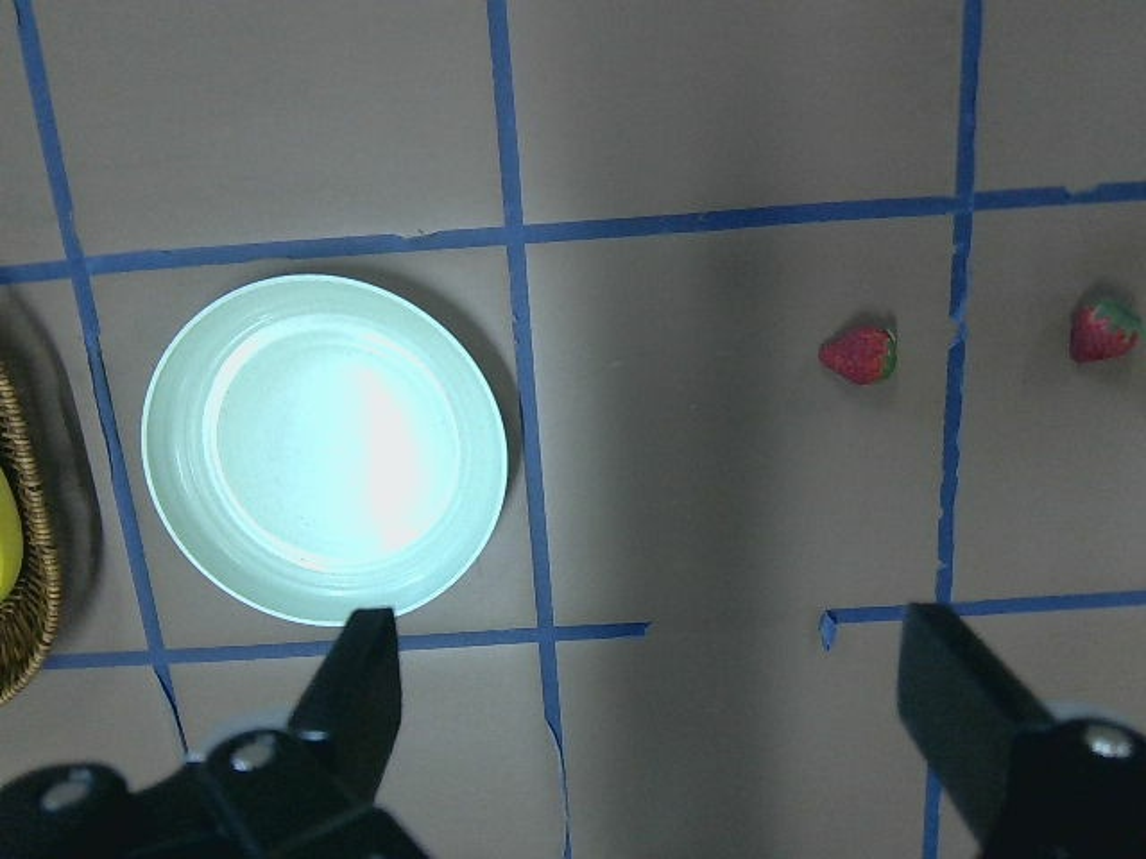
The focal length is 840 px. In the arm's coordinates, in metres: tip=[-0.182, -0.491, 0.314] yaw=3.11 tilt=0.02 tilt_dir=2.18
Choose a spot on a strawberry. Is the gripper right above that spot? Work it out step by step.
Strawberry: pixel (862, 353)
Where the gripper would land: (613, 369)
Error right in the image ≈ 0.129 m
Error up in the image ≈ 0.009 m
Image right, in the arm's axes = (cos(yaw), sin(yaw)) = (cos(3.11), sin(3.11)) = (-1.000, 0.032)
Image up, in the arm's axes = (-sin(yaw), cos(yaw)) = (-0.032, -1.000)
Move = error right × image right + error up × image up = 0.129 × (-1.000, 0.032) + 0.009 × (-0.032, -1.000) = (-0.129, -0.005) m
Goal = tip + move = (-0.182, -0.491) + (-0.129, -0.005) = (-0.311, -0.496) m
Distance to move = √((-0.129)² + (-0.005)²) = 0.129 m
Lined up (within 0.02 m)? 0.129 ≥ 0.02, so no
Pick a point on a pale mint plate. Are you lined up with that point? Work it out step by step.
Pale mint plate: pixel (324, 433)
Where the gripper would land: (613, 369)
Error right in the image ≈ -0.161 m
Error up in the image ≈ -0.032 m
Image right, in the arm's axes = (cos(yaw), sin(yaw)) = (cos(3.11), sin(3.11)) = (-1.000, 0.032)
Image up, in the arm's axes = (-sin(yaw), cos(yaw)) = (-0.032, -1.000)
Move = error right × image right + error up × image up = -0.161 × (-1.000, 0.032) + (-0.032) × (-0.032, -1.000) = (0.162, 0.027) m
Goal = tip + move = (-0.182, -0.491) + (0.162, 0.027) = (-0.020, -0.464) m
Distance to move = √(0.162² + 0.027²) = 0.164 m
Lined up (within 0.02 m)? 0.164 ≥ 0.02, so no
